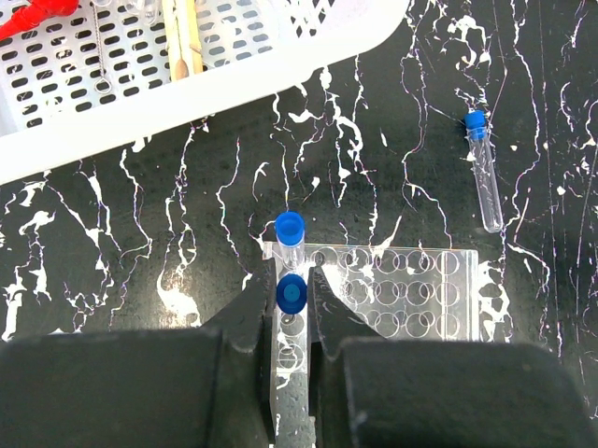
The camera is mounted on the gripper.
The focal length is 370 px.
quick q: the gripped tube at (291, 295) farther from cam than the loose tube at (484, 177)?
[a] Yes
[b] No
b
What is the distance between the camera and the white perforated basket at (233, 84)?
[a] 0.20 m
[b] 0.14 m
b
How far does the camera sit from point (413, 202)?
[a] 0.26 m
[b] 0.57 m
a
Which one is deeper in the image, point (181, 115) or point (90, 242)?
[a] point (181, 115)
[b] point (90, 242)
b
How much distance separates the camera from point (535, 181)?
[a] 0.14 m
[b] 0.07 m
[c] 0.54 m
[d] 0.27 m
d
